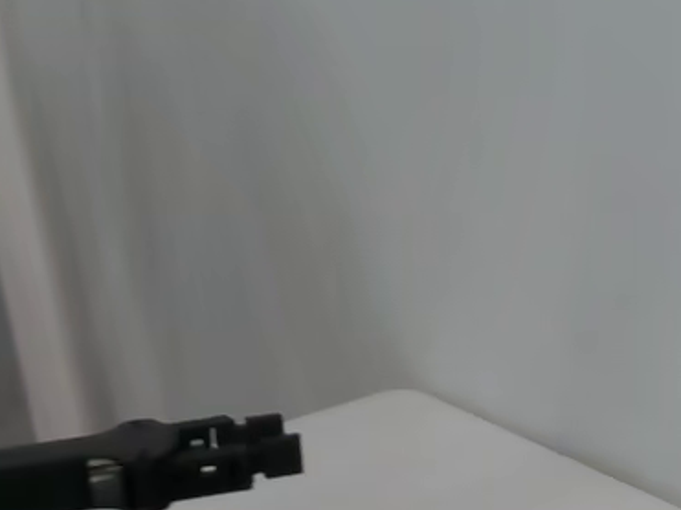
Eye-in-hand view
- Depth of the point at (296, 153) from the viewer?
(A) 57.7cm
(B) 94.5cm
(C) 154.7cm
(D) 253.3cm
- B
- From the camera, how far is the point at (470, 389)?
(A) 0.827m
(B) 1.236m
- A
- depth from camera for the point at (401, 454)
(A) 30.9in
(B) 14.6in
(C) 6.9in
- A
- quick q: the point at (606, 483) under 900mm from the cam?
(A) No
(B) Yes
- B
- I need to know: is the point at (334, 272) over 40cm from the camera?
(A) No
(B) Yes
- B
